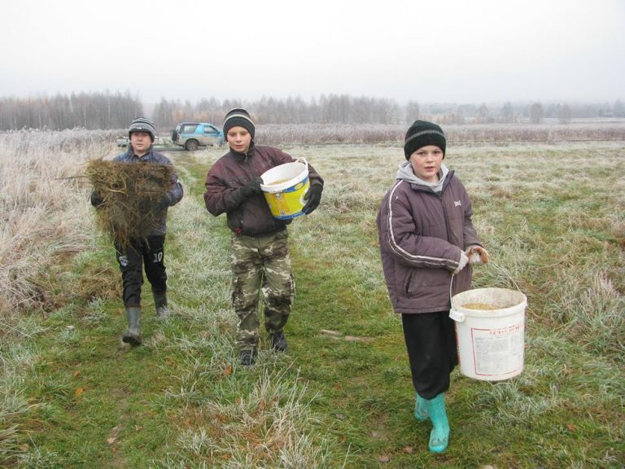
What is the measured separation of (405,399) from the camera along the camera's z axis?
11.4 feet

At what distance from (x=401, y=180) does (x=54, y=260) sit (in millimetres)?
5487

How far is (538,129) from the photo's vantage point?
131 ft

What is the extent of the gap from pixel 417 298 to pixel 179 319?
2835 millimetres

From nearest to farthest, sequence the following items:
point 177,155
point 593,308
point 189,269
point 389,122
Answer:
point 593,308 → point 189,269 → point 177,155 → point 389,122

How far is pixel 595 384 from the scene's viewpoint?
3.35 m

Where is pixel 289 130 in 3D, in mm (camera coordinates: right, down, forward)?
(-1832, -8196, 39281)

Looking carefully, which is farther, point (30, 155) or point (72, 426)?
point (30, 155)

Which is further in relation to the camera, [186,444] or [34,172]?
[34,172]

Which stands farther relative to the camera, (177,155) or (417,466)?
(177,155)

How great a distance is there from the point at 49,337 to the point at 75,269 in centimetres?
192

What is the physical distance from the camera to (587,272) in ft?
16.8

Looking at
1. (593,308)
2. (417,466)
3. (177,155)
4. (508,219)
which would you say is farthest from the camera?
(177,155)

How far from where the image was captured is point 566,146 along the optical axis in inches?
1060

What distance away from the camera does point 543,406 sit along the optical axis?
308 centimetres

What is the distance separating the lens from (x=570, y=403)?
3121 millimetres

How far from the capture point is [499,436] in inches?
115

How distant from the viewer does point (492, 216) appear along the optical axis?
343 inches

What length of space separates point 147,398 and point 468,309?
7.61ft

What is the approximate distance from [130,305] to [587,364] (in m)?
3.69

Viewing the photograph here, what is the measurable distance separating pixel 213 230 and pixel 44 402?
541 centimetres

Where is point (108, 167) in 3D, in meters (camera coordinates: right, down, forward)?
(-1.71, -0.56, 4.16)

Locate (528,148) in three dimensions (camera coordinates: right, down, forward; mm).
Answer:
(10666, -4238, 24547)
